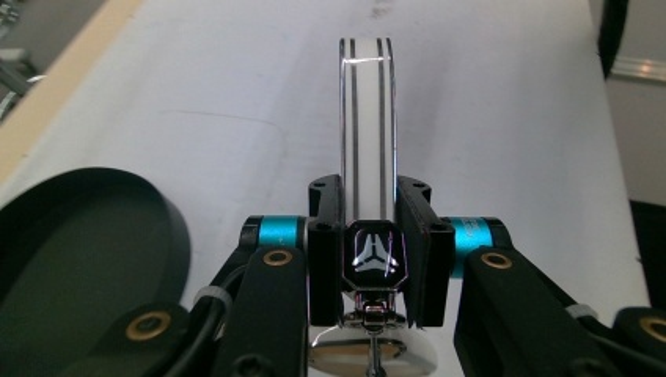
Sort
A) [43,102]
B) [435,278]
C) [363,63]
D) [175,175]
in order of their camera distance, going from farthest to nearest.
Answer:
1. [43,102]
2. [175,175]
3. [363,63]
4. [435,278]

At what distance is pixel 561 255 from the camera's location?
0.234 metres

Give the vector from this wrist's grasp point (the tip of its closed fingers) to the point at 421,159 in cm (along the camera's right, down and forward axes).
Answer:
(6.3, -3.1, 16.6)

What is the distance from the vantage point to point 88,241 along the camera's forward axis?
265 millimetres

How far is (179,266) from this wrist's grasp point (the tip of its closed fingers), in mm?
176

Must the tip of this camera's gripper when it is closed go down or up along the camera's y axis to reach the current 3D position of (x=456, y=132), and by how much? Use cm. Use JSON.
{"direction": "up", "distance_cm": 5.5}

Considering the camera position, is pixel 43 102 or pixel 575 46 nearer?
pixel 575 46

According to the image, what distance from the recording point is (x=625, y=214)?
0.244 meters

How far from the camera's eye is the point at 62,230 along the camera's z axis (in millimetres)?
270

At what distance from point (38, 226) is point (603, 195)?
0.438m

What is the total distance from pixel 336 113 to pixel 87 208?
0.737 ft

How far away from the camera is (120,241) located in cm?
26.3

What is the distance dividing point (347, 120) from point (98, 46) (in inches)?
18.03

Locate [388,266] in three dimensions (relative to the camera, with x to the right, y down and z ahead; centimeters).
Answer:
(1.4, 1.9, 8.4)

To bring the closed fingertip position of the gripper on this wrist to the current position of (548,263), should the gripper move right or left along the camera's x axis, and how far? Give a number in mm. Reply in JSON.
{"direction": "right", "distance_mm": 138}

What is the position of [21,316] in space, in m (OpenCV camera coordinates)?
(-0.220, 0.090, 0.240)

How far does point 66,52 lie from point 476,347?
537 millimetres

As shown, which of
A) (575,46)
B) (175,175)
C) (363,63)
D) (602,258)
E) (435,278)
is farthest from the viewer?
(575,46)

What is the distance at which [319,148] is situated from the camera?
0.964 feet

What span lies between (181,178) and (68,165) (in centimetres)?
11.3

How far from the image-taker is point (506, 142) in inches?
11.10

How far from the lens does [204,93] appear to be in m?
0.337

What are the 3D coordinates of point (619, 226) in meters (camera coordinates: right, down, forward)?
(0.203, 0.027, 0.240)

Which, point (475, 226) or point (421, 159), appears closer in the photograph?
point (475, 226)

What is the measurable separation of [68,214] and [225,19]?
0.864 feet

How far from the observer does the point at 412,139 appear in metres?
0.291
